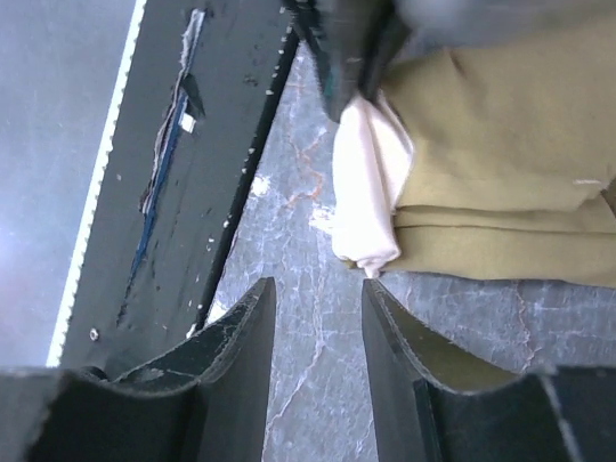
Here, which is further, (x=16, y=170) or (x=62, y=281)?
(x=16, y=170)

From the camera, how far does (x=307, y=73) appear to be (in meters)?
0.228

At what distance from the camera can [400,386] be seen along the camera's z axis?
0.078 meters

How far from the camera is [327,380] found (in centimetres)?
22.3

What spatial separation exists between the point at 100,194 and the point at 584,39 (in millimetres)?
291

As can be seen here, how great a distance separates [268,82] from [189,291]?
13.1 centimetres

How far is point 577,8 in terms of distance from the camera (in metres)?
0.155

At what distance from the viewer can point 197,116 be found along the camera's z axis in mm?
266

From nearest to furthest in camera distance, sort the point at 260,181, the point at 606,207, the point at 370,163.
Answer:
the point at 606,207, the point at 370,163, the point at 260,181

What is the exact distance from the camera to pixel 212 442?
2.66 inches

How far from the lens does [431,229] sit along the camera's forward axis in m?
0.184

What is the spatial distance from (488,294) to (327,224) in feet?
0.269

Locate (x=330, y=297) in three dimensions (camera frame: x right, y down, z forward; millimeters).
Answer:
(11, 33, 222)

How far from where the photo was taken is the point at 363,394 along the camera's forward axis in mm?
213

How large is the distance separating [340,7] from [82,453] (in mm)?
120

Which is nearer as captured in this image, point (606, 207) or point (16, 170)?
point (606, 207)

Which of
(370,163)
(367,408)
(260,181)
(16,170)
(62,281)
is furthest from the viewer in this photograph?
(16,170)

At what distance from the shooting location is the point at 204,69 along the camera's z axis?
0.859 ft

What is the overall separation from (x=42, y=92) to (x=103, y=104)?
0.260 ft

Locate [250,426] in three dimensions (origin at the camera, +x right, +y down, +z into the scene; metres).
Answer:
(-0.013, 0.044, 0.101)

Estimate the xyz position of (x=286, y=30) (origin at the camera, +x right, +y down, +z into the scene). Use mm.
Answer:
(-11, -105, 234)

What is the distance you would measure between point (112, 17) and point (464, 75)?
0.249m

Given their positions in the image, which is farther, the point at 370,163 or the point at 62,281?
the point at 62,281
